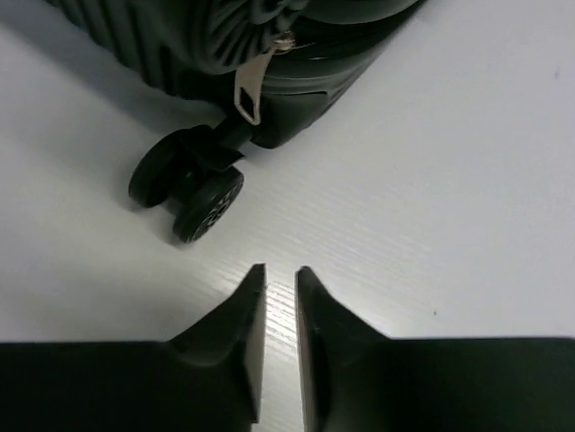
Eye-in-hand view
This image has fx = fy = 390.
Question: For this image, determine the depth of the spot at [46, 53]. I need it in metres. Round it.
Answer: It's about 0.25 metres away.

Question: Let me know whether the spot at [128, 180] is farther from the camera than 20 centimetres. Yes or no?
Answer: Yes.

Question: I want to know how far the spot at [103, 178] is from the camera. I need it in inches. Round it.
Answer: Its depth is about 9 inches.

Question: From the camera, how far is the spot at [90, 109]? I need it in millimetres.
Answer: About 247 millimetres from the camera.

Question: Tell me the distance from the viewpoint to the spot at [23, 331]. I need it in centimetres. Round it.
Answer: Roughly 21 centimetres from the viewpoint.

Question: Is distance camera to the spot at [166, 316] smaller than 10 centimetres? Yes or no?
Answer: No.

